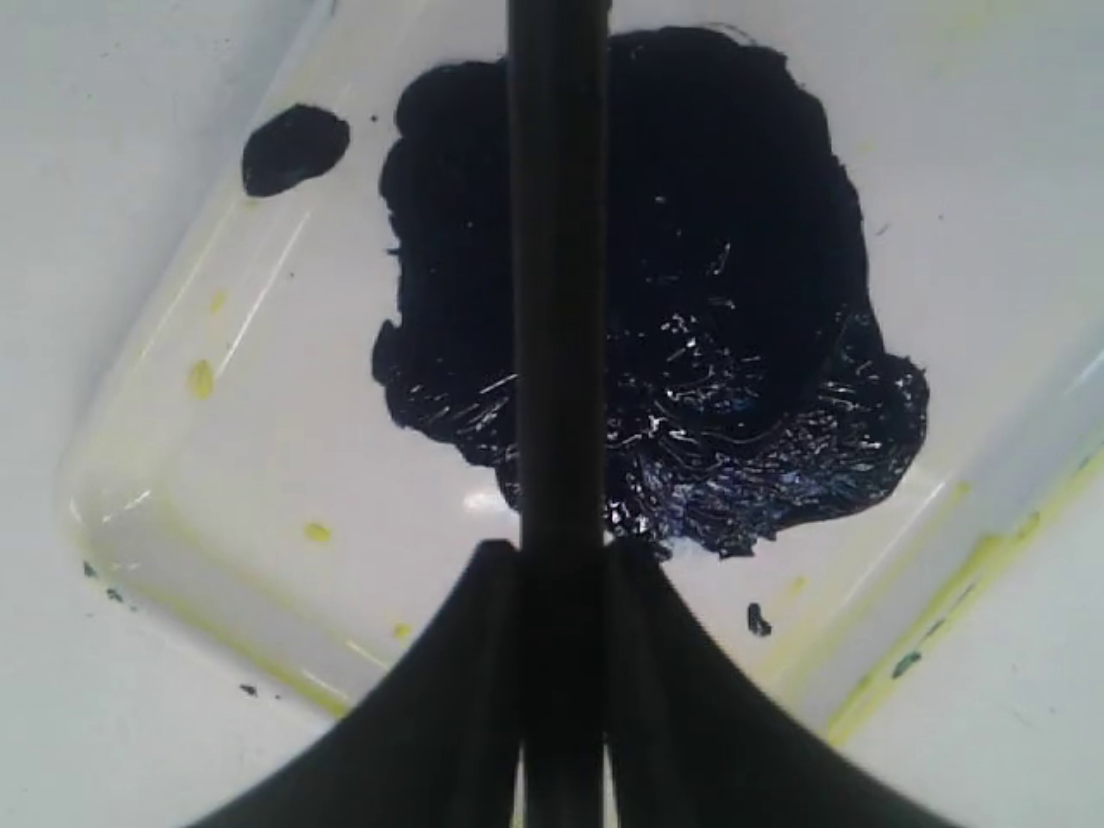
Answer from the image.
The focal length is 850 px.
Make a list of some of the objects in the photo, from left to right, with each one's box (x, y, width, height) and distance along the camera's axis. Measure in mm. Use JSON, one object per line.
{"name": "white plastic tray", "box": [59, 0, 1045, 740], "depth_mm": 213}
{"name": "black paint puddle", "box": [242, 104, 108, 94], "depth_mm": 186}
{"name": "black paint puddle", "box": [373, 29, 555, 528], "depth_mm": 197}

